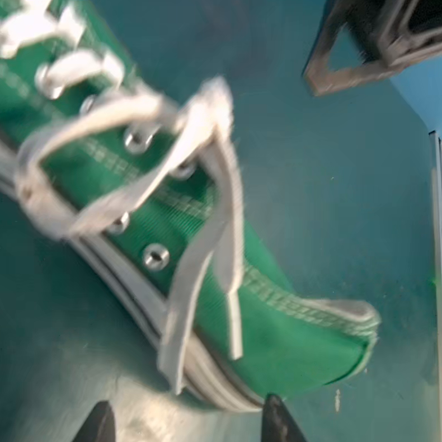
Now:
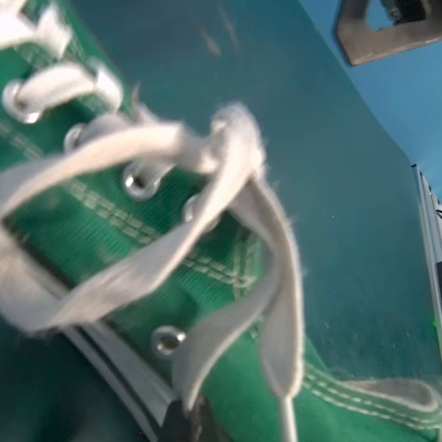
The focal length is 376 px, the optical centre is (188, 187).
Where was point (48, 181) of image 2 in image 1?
[68, 137]
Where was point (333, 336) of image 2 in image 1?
[323, 282]
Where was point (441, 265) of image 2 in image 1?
out of view
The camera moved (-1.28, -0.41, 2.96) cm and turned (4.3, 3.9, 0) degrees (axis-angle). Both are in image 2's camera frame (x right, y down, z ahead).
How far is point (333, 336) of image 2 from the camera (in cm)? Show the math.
Same point in image 1: (323, 282)
Lens distortion: small, but non-square pixels can throw off triangulation
Estimated depth: about 22.0 cm
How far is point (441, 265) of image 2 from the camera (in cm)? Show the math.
Same point in image 1: out of view, so can't triangulate
Estimated depth: about 44.8 cm
